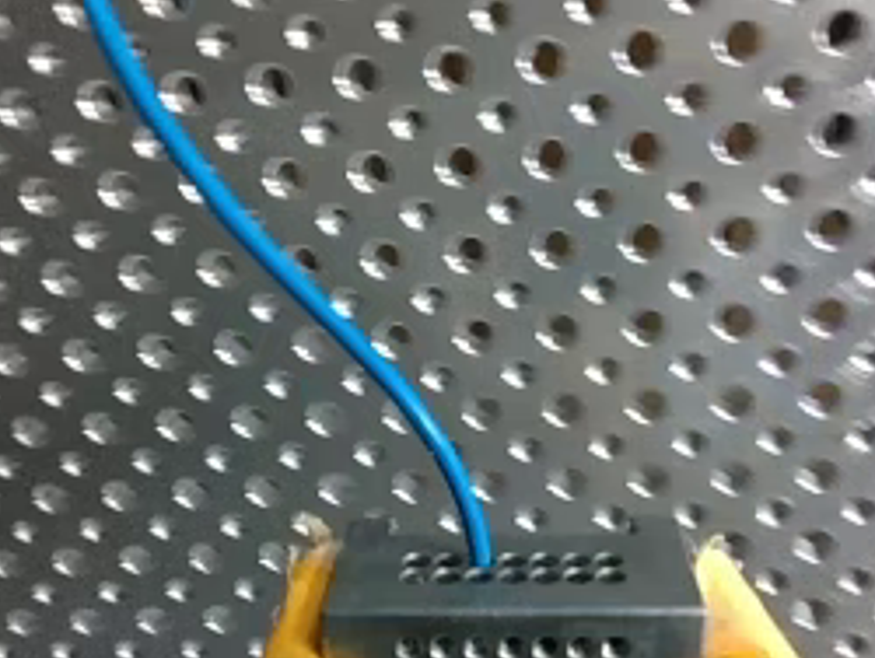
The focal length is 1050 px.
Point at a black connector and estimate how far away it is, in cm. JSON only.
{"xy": [512, 607], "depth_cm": 11.2}
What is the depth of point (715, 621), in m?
0.12
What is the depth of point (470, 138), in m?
0.23
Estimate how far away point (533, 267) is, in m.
0.24
